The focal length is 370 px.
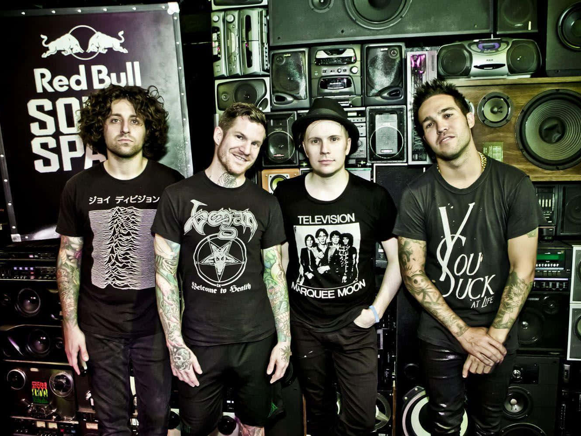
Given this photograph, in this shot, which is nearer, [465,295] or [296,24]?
[465,295]

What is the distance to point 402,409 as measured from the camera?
236 cm

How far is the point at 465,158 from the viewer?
1.82m

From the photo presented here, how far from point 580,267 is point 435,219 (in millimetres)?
1132

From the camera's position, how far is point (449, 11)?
2373mm

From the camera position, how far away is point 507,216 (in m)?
1.79

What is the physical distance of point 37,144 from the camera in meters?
2.51

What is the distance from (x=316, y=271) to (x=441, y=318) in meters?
0.65

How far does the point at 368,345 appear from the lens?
6.30 feet

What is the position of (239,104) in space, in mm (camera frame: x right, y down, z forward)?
(-243, -539, 1755)

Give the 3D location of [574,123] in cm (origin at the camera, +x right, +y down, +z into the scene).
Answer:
(175, -58, 228)

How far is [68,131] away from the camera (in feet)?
8.20

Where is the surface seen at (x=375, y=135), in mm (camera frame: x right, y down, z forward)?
(569, -550, 2455)

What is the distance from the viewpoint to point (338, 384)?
2.12 meters

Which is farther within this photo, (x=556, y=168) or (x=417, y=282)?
(x=556, y=168)

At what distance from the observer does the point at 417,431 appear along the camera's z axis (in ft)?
7.76

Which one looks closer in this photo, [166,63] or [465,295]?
[465,295]

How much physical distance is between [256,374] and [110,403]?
826mm

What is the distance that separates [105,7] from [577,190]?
325 centimetres

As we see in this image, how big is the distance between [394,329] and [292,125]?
143cm

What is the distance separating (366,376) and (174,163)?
1.81 meters
